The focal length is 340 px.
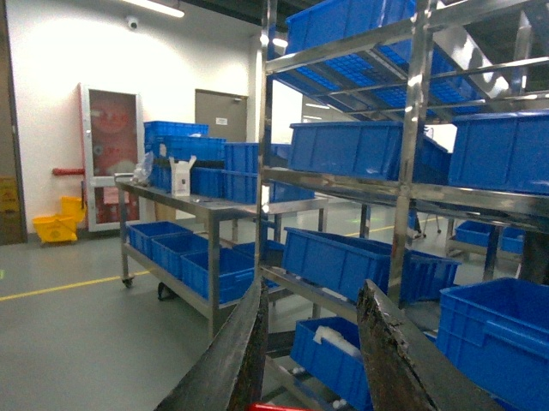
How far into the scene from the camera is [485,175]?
82.0 centimetres

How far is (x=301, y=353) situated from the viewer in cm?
144.3

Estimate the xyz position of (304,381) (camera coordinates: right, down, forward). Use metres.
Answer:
(0.111, 0.750, 1.532)

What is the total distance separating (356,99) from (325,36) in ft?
1.311

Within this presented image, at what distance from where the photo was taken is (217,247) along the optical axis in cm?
159.4

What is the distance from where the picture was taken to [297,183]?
1.252m

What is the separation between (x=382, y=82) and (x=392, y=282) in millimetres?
777

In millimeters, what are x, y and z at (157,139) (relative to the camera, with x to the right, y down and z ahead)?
(-852, -517, 2384)

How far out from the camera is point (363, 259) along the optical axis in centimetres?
111.3

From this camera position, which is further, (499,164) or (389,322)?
(499,164)

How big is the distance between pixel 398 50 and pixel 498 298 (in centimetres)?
78.2

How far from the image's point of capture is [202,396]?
0.060 metres

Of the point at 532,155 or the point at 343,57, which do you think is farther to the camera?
the point at 343,57

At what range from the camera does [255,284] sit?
94mm

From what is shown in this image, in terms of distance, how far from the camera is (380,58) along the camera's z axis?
43.09 inches

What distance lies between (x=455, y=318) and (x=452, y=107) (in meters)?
0.931

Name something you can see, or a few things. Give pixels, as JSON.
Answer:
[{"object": "red block", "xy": [270, 408]}]
